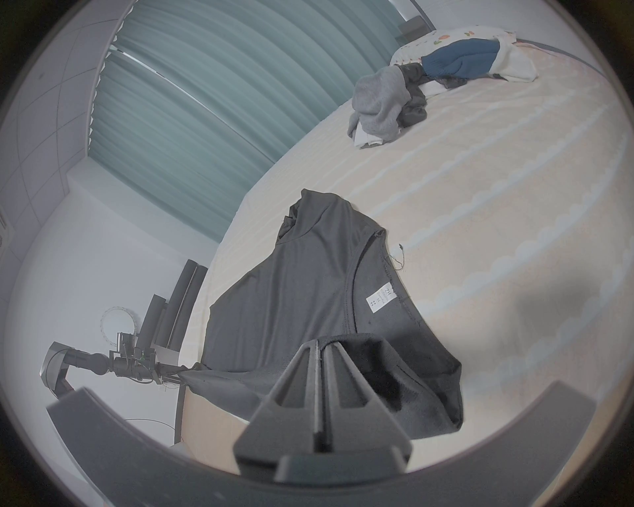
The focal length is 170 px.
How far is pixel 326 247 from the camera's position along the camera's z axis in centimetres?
27.4

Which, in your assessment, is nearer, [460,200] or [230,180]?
[460,200]

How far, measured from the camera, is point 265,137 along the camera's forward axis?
1.342m

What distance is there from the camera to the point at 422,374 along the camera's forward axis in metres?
0.106

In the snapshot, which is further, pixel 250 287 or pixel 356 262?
pixel 250 287

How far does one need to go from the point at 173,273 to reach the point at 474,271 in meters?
2.720

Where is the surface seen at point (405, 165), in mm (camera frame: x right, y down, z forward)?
(147, -145, 244)

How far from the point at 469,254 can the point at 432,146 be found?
203mm

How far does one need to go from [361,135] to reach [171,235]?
2.662 m

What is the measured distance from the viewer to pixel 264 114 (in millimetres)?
1182

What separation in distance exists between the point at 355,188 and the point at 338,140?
0.345 m

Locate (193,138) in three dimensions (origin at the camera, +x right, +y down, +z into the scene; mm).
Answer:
(-1259, -1171, 1293)

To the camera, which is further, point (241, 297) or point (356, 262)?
point (241, 297)

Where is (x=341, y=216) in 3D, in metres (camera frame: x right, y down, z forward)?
(0.041, -0.061, 0.274)

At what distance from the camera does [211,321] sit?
0.497 meters

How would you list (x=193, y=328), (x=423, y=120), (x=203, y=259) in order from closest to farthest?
1. (x=423, y=120)
2. (x=193, y=328)
3. (x=203, y=259)

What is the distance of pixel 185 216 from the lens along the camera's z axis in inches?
79.16

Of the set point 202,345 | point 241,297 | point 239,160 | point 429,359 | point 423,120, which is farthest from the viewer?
point 239,160

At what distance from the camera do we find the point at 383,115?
263 millimetres

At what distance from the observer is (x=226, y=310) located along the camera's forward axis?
0.443 metres

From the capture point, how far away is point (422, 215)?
0.187 m

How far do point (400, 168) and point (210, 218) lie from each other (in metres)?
2.548

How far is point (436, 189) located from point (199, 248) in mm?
2808
